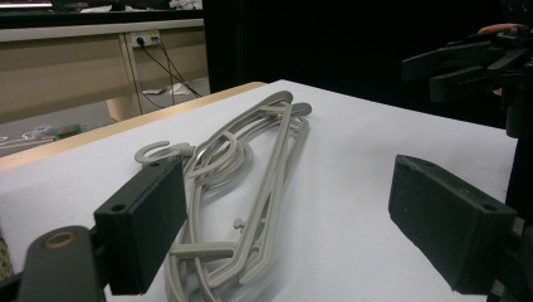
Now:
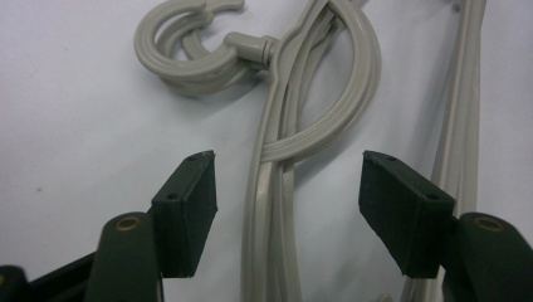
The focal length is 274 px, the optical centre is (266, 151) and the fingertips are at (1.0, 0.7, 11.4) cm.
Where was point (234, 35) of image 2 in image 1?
[179, 145]
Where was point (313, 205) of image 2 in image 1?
[217, 210]
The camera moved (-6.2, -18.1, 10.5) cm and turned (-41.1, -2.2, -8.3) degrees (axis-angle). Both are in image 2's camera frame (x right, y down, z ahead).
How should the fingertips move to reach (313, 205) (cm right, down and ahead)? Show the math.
Same point in image 1: (217, 210)
Lens distortion: small
Corrected for the turn = (217, 210) rotated by (41.1, 2.2, 8.3) degrees = (230, -8)
Parallax in y = -8 - 205 = -213 px
Pixels from centre = -8 - 151 = -159 px
Depth = (focal length * move down - pixels from centre * move ahead) / parallax = (274 * (-18.1) - (-159) * 10.5) / (-213) = (-4959.4 - (-1669.5)) / (-213) = -3289.9 / (-213) = 15.4 cm
Right of the camera = (x - centre x) * depth / focal length = (313 - 266) * 15.4 / 274 = 2.6 cm
Down from the camera = (y - centre y) * depth / focal length = (205 - 151) * 15.4 / 274 = 3.0 cm
Offset = (right, down, depth) - fingertips = (2.6, 3.0, 15.4) - (1.0, 0.7, 11.4) = (1.6, 2.3, 4.0) cm
Between the fingers? no
